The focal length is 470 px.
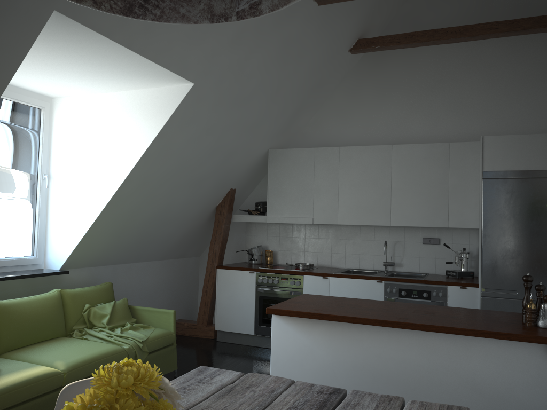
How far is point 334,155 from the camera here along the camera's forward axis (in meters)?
5.53

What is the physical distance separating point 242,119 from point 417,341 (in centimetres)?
302

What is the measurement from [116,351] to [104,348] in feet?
0.31

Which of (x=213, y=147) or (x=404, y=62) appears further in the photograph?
(x=404, y=62)

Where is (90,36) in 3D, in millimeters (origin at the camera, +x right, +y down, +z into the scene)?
(-1154, -1063, 2988)

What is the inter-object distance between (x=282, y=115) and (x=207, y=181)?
1157mm

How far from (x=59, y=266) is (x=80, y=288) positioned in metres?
0.33

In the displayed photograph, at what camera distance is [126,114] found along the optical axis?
13.8ft

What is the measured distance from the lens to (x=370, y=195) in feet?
17.5

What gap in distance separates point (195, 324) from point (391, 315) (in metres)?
3.66

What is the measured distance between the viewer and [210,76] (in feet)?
13.2

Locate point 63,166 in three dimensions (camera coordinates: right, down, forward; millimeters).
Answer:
(-1980, -365, 4462)

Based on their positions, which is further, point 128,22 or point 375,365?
point 128,22

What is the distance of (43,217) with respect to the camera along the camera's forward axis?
4474 mm

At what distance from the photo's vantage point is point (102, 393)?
0.90m

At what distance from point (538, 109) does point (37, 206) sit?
17.2 feet

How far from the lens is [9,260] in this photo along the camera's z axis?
4.16m

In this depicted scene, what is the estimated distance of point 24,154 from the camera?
37.3 feet

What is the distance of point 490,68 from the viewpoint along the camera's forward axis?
5.34 meters

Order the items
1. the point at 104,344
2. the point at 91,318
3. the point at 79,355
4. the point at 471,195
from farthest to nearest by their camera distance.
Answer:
the point at 471,195, the point at 91,318, the point at 104,344, the point at 79,355

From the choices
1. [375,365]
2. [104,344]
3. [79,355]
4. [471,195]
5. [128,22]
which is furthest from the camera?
[471,195]

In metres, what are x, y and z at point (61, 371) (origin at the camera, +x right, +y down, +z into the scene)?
(-1.42, 1.12, 3.18)

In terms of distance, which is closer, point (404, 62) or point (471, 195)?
point (471, 195)
